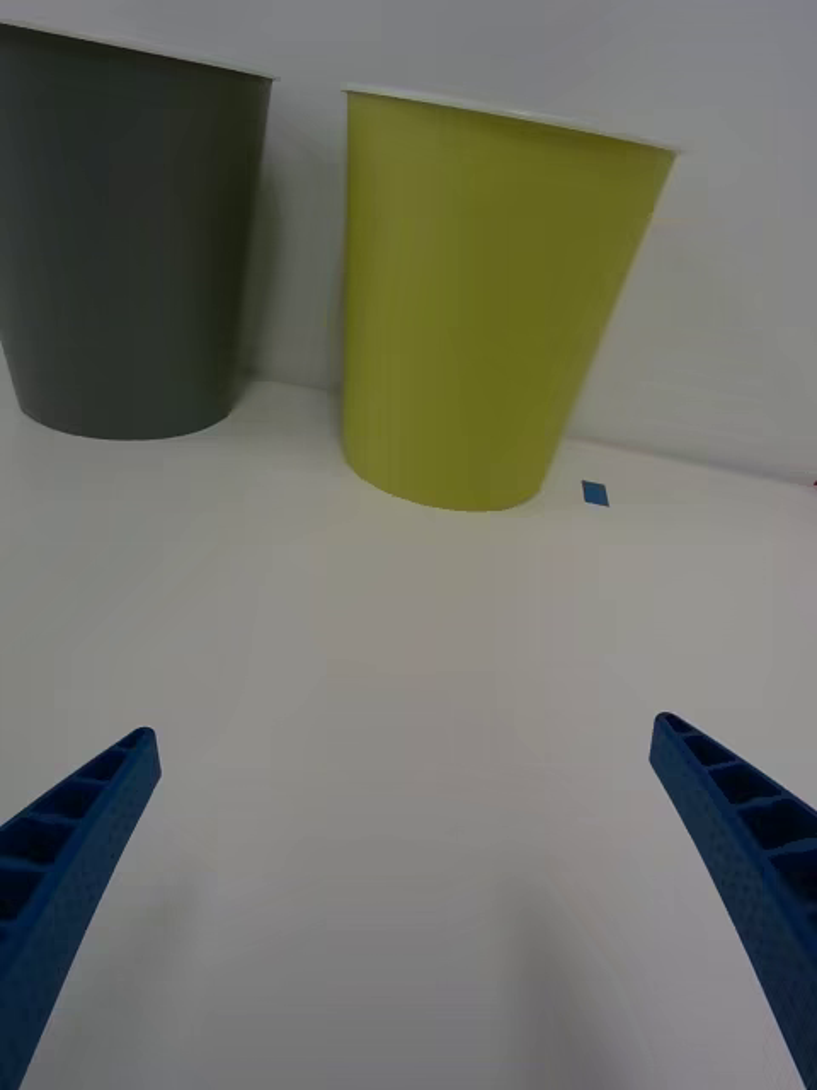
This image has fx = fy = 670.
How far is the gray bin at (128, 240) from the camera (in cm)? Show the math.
Physical size ≈ 22.9 cm
Edge pixels: (94, 436), (136, 52)
Size in the image = sqrt((136 - 94)^2 + (436 - 52)^2) = 386 px
Distance from the camera = focal length * physical size / size in the image = 670 * 22.9 / 386 = 39.7 cm
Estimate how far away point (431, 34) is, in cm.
45.9
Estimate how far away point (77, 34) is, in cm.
32.1
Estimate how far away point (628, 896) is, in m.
0.238
